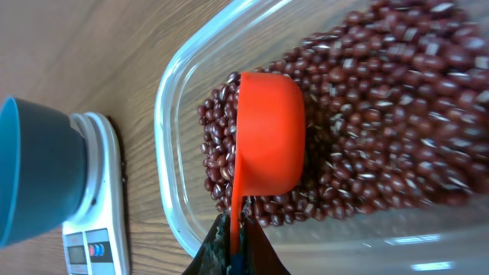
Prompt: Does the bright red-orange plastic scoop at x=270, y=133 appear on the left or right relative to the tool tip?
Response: right

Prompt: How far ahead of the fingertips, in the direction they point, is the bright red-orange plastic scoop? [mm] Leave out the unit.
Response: 21

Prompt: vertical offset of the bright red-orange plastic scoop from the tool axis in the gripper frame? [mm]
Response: up 30

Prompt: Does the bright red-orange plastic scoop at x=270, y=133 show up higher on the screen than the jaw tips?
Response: yes

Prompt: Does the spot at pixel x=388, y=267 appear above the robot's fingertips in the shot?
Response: no

